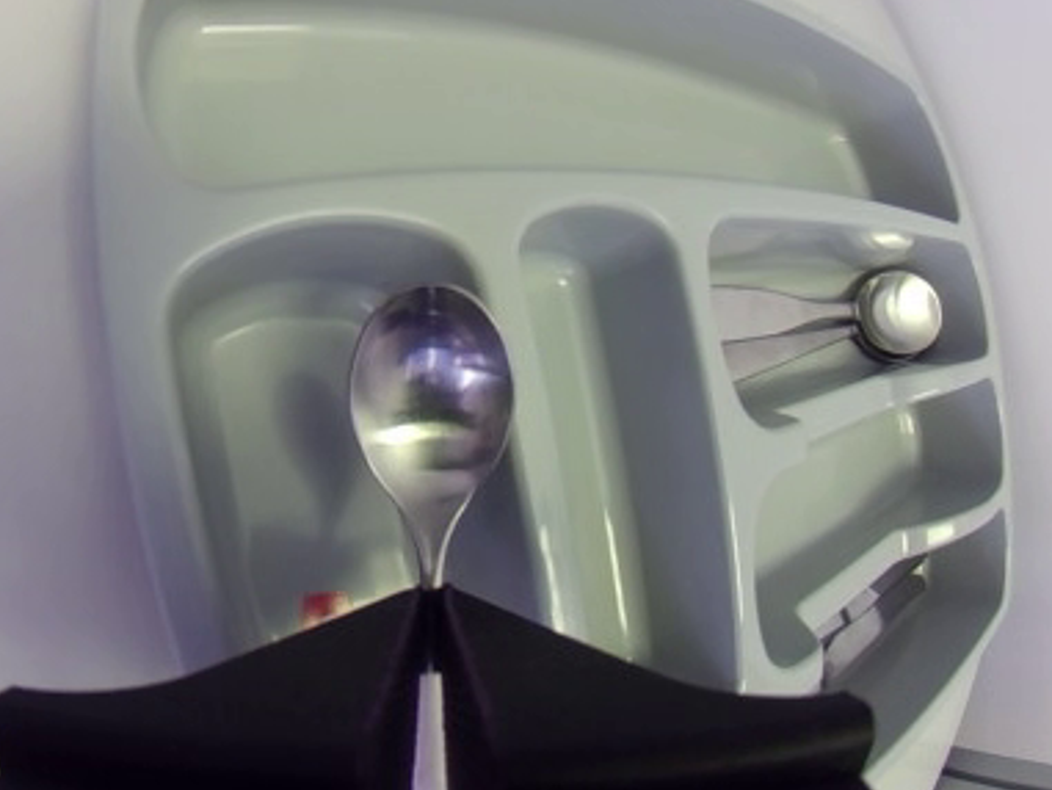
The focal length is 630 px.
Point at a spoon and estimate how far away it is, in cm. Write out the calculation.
Location: (429, 412)
Edge pixels: (357, 436), (509, 436)
Size in pixels = 509 - 357 = 152 px
Physical size ≈ 2.4 cm
Distance = focal length · physical size / size in pixels = 630 · 2.4 / 152 = 9.9 cm
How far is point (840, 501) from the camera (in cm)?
22.6
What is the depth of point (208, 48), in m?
0.13
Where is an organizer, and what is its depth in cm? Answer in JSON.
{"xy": [178, 526], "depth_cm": 9.8}
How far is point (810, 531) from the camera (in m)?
0.21
